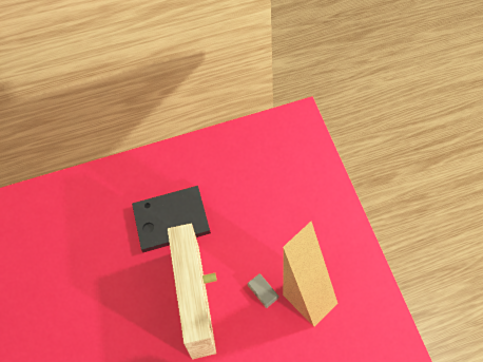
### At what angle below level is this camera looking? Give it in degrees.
63°.

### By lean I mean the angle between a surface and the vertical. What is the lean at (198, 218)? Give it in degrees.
90°.

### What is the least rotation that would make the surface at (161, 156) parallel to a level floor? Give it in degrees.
0°.

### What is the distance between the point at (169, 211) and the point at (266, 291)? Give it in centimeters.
18.5 centimetres.

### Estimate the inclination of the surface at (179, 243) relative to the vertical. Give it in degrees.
90°.

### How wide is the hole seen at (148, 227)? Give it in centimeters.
1.6 centimetres.

